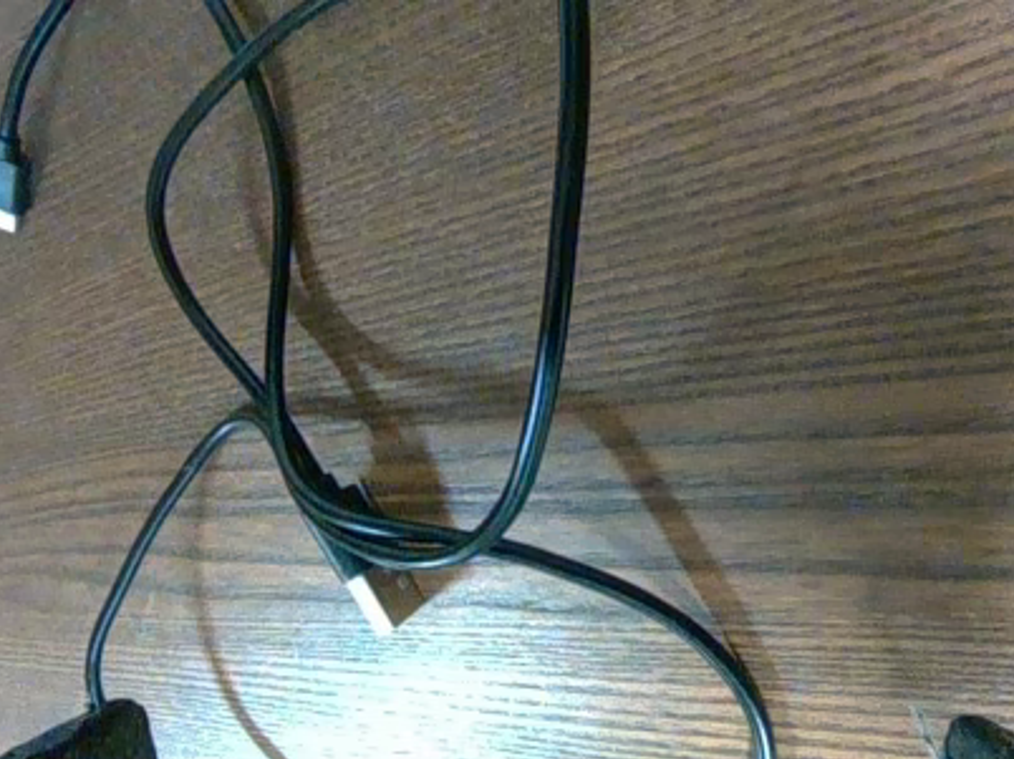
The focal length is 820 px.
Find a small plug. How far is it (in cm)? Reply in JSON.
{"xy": [1, 162], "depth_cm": 19.7}
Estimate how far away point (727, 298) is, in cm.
12.1
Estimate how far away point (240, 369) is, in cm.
17.3
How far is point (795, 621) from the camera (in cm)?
12.6
